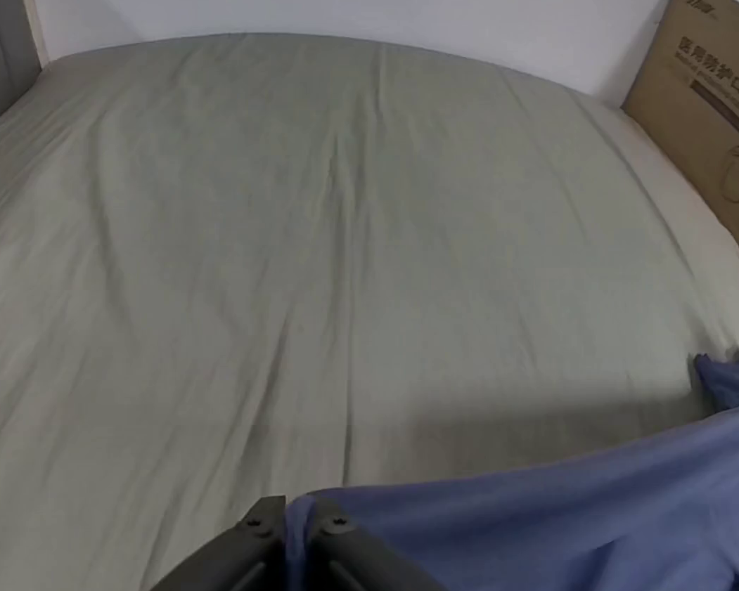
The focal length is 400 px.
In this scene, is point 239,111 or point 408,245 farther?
point 239,111

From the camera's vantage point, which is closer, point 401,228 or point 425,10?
point 401,228

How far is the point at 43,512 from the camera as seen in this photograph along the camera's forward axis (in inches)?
6.20

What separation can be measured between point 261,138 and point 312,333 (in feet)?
0.874

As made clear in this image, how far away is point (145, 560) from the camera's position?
0.162 metres

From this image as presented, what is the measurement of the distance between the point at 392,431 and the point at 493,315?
140 millimetres

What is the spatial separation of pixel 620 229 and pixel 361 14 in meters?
0.663

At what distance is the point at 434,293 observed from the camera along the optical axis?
32.8 cm

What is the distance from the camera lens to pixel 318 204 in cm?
36.9

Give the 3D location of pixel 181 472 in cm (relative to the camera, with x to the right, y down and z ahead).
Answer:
(-10.8, 10.4, 20.0)

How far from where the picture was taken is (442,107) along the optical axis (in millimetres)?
579

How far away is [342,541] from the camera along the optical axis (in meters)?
0.077

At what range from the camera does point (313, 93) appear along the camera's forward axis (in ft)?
1.729

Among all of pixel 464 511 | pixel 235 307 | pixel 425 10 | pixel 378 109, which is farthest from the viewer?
pixel 425 10

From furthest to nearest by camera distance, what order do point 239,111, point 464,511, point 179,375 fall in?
point 239,111 > point 179,375 > point 464,511

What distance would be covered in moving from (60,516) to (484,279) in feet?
1.212

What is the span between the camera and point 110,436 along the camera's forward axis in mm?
200

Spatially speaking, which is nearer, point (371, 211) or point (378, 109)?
point (371, 211)

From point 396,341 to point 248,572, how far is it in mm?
231

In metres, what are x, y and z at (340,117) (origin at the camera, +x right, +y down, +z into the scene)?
(-0.030, -0.231, 0.490)

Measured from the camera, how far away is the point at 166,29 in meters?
0.661

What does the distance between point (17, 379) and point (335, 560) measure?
274mm

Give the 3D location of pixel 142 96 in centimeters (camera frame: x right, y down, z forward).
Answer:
(-31.0, -29.9, 47.0)
